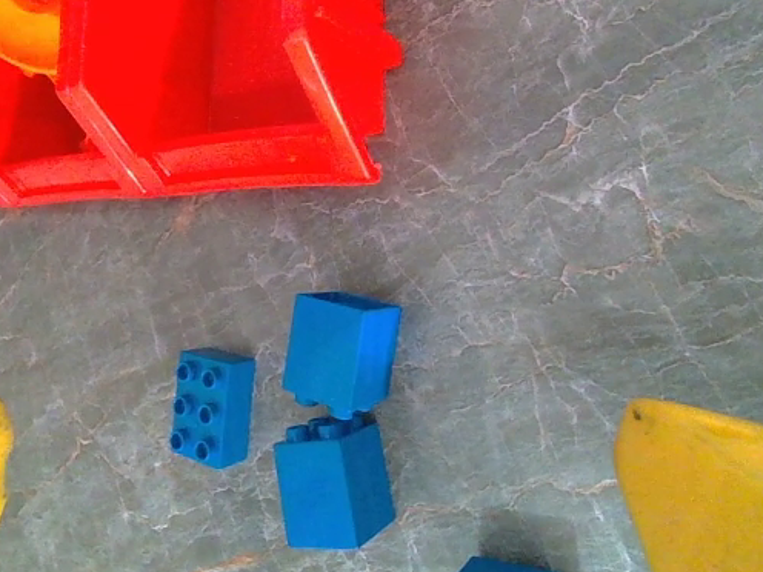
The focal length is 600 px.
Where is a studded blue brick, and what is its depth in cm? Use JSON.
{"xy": [216, 380], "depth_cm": 26.8}
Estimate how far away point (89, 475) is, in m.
0.344
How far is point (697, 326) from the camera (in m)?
0.190
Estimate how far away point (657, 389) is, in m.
0.194
